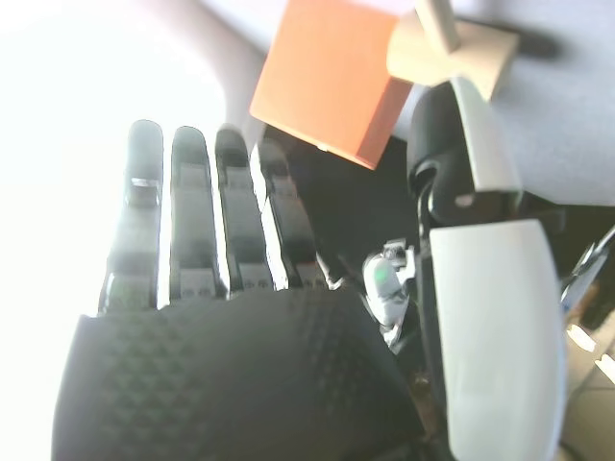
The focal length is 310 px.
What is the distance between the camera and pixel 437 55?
170mm

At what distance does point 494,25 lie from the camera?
0.161 metres

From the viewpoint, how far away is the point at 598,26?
0.418ft

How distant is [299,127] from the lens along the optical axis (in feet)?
0.787

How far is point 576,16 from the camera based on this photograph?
128 millimetres
